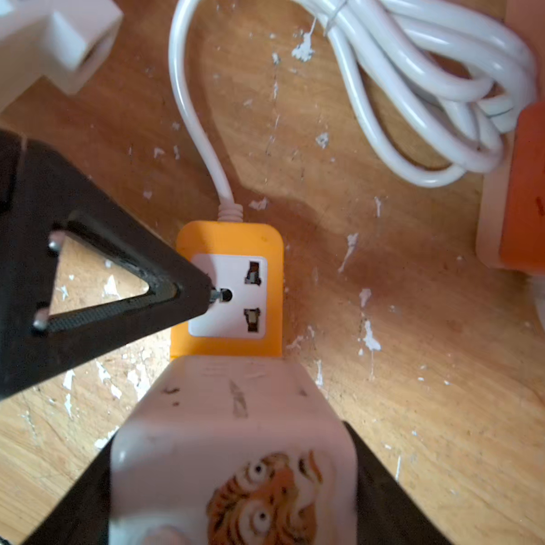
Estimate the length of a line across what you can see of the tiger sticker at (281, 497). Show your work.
Actual span ≈ 2.6 cm
Edge pixels: (211, 497), (330, 497)
Span in the image = 330 - 211 = 119 px
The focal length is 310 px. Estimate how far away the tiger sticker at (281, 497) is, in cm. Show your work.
Depth = focal length * actual span / span in the image = 310 * 2.6 / 119 = 6.8 cm
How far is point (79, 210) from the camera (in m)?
0.10
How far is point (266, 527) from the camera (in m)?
0.06
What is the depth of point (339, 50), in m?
0.15
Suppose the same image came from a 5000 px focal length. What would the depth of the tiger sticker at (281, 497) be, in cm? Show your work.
Depth = focal length * actual span / span in the image = 5000 * 2.6 / 119 = 109.2 cm
